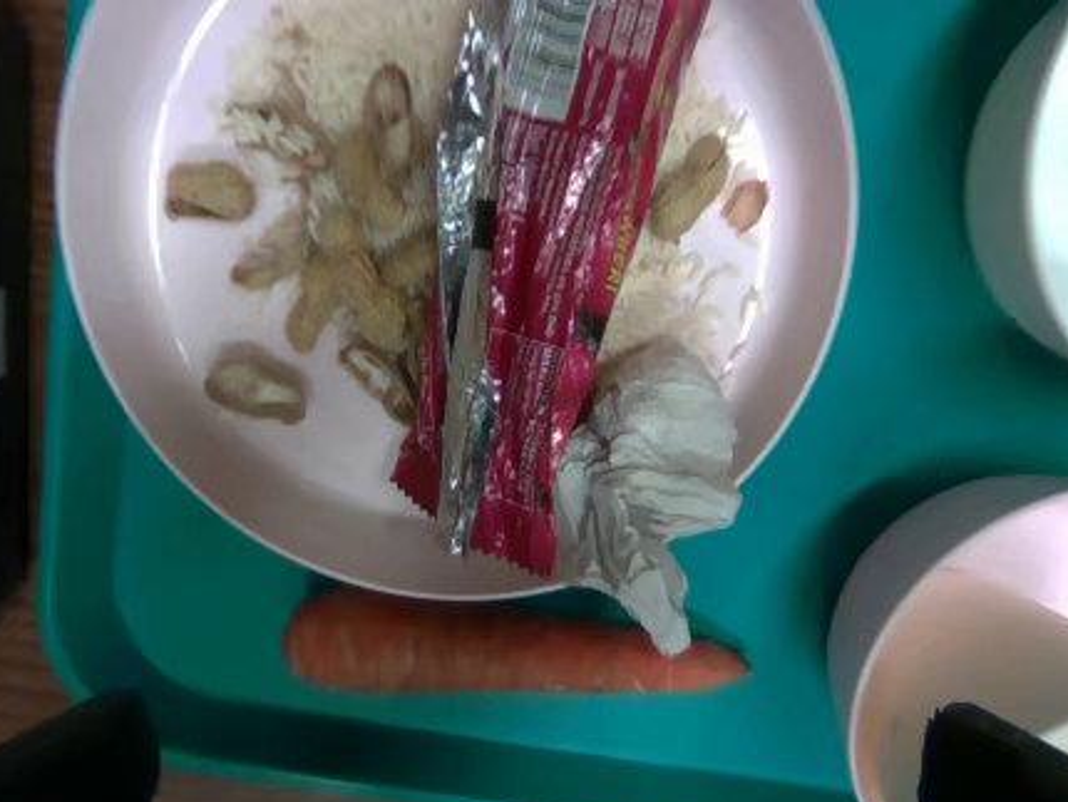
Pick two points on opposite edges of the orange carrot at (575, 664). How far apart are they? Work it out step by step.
True span ~ 12.6 cm
Endpoints: (289, 633), (736, 682)
Span in the image = sqrt((736 - 289)**2 + (682 - 633)**2) = 450 px
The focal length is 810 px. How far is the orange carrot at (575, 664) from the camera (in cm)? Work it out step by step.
Distance = focal length * true span / span in the image = 810 * 12.6 / 450 = 22.7 cm
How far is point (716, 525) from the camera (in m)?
0.19
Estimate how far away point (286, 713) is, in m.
0.24
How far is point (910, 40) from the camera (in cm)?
20.4
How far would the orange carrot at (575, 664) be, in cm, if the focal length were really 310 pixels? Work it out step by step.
Distance = focal length * true span / span in the image = 310 * 12.6 / 450 = 8.7 cm
